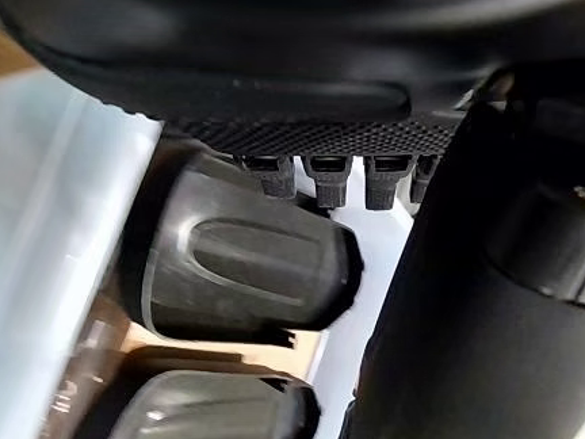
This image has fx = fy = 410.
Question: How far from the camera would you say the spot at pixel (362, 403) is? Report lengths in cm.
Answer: I'd estimate 8.2 cm.

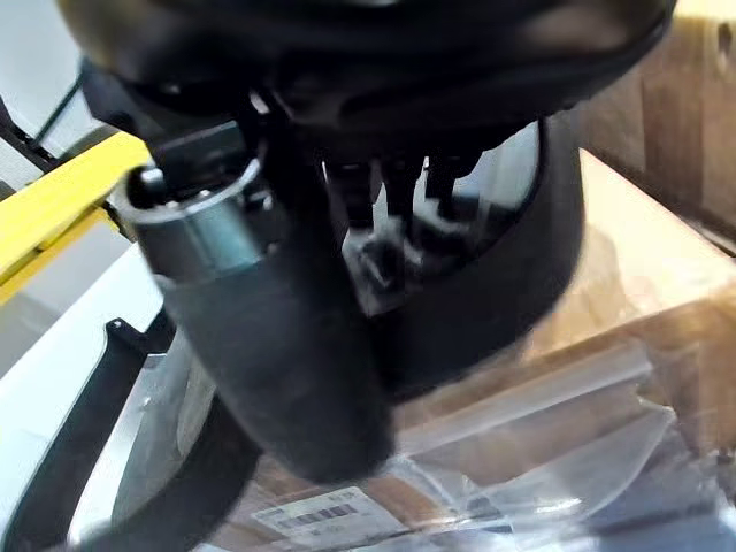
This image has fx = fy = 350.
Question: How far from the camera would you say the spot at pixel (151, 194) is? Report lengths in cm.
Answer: I'd estimate 5.7 cm.

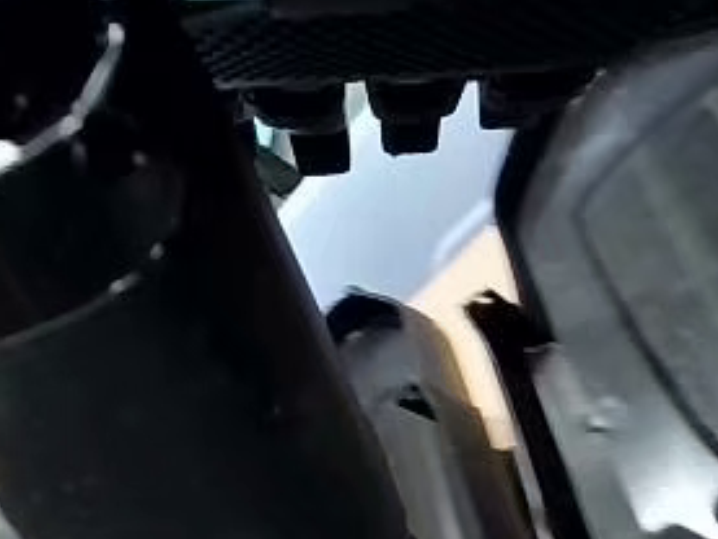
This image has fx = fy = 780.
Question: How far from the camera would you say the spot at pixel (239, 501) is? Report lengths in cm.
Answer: I'd estimate 6.4 cm.

